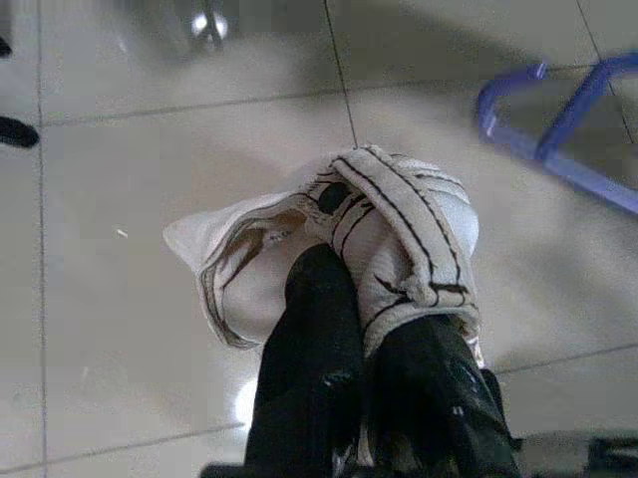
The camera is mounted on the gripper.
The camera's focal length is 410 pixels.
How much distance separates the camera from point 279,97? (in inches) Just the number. 32.0
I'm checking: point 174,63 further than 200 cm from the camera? no
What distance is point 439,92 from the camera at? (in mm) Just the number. 840
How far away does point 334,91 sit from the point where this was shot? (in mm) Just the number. 823
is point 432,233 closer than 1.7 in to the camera no
